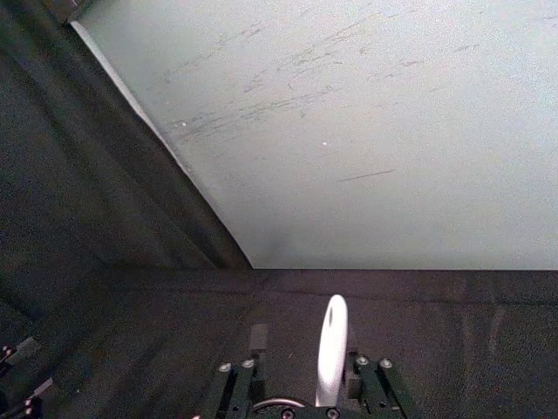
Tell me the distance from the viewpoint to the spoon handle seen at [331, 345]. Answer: around 14.0 centimeters
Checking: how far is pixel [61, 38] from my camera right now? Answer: around 73.8 centimeters
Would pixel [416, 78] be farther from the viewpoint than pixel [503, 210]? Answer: no
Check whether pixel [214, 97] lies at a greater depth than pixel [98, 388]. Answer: yes
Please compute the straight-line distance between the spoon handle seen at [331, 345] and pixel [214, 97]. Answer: around 68.8 centimeters
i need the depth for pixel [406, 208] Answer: around 71.3 centimeters
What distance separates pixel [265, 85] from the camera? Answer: around 66.5 centimeters
